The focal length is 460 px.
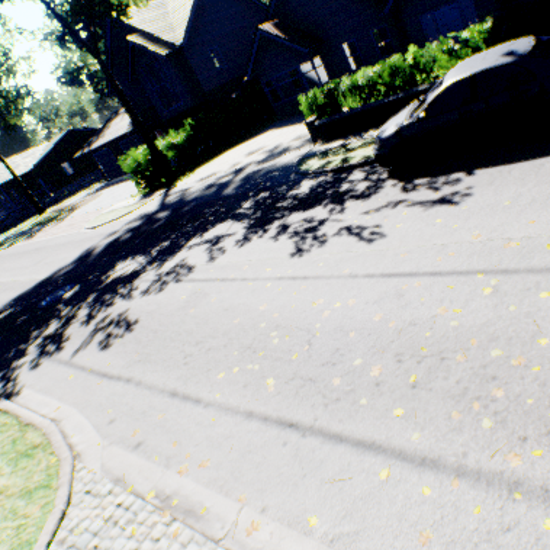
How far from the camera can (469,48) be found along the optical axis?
12400mm

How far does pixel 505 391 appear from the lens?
406cm

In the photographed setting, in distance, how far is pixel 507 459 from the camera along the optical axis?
3.55 metres

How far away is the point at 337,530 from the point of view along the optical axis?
12.5ft

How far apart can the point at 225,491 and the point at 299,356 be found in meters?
1.85

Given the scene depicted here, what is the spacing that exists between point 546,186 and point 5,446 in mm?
9157

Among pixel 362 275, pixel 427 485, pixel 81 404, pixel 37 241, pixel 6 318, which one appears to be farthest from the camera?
pixel 37 241

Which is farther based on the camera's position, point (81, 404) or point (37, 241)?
point (37, 241)

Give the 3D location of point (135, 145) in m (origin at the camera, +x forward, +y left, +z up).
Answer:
(42.02, 12.33, 11.73)

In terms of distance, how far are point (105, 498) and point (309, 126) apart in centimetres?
1386

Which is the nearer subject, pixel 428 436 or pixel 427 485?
pixel 427 485

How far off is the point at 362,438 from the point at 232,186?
45.8 ft

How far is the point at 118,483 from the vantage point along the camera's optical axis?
18.7 feet

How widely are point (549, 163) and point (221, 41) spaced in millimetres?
32029

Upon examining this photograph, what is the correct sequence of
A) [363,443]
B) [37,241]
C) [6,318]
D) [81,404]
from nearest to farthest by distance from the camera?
[363,443]
[81,404]
[6,318]
[37,241]

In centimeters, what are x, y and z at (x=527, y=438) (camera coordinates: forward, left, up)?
(361, -199, -127)

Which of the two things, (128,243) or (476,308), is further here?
(128,243)

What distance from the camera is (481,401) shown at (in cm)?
410

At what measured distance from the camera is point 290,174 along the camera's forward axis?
14733 mm

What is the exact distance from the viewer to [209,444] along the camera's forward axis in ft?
18.0

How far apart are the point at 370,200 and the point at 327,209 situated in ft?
3.81

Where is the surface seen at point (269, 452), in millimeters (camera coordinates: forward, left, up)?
(4897, 33, -1764)

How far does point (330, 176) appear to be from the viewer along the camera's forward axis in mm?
12639
